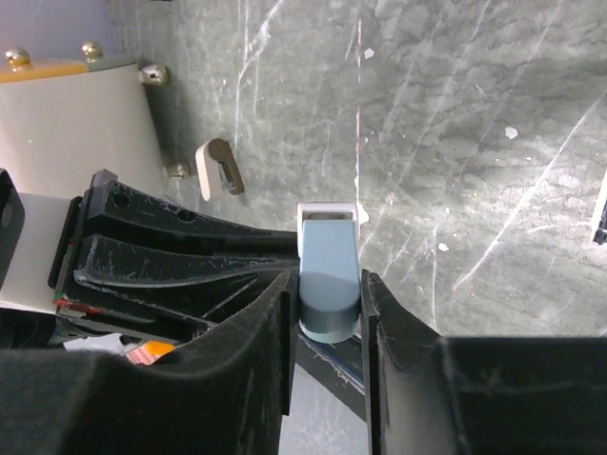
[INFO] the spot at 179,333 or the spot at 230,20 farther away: the spot at 230,20
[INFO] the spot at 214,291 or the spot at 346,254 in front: the spot at 346,254
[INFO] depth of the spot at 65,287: 19.6 centimeters
